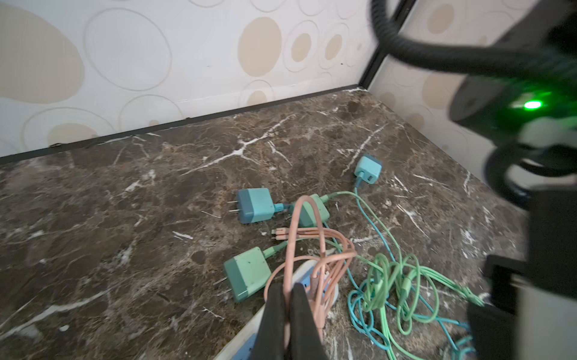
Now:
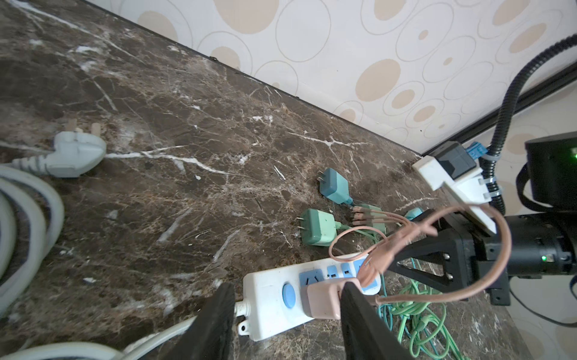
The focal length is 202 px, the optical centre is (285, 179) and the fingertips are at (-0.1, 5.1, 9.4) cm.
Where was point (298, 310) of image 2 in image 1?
out of view
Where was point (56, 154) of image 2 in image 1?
out of view
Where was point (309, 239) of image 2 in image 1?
[237, 298]
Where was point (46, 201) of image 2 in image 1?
out of view
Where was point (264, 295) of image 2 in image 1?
out of view
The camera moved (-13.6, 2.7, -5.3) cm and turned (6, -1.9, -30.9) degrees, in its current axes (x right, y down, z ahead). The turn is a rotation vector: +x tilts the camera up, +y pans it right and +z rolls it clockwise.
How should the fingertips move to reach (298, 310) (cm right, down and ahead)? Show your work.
Match in image 1: out of view, so can't triangulate
Estimated depth ≈ 19.4 cm
Right of the camera ≈ 1.2 cm
Down from the camera ≈ 11.8 cm
Offset = (right, down, depth) − fingertips = (1.2, 11.8, 19.4) − (-0.1, 5.1, 9.4) = (1.3, 6.7, 10.0) cm
Between the fingers? no
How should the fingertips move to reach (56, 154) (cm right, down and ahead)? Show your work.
Match in image 1: out of view, so can't triangulate
Estimated depth ≈ 16.0 cm
Right of the camera = (x − centre x) × depth / focal length = (56 − 285) × 16.0 / 202 = -18.1 cm
Down from the camera = (y − centre y) × depth / focal length = (154 − 179) × 16.0 / 202 = -2.0 cm
Offset = (right, down, depth) − fingertips = (-18.1, -2.0, 16.0) − (-0.1, 5.1, 9.4) = (-18.0, -7.1, 6.6) cm
Between the fingers? no
